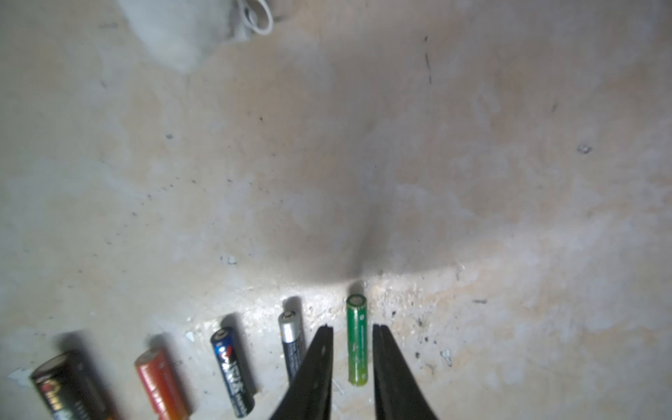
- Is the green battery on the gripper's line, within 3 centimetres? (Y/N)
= Y
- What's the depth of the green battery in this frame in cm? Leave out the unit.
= 11.3
